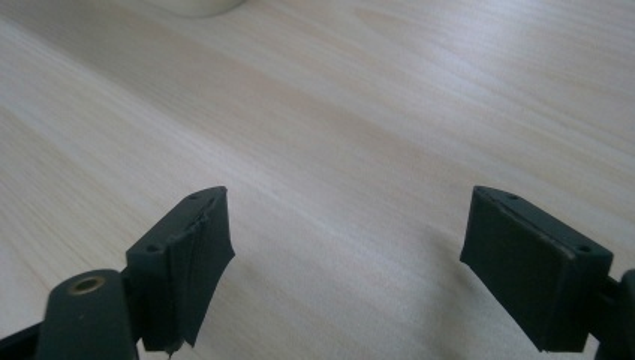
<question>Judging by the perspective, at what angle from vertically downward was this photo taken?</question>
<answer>About 29°.</answer>
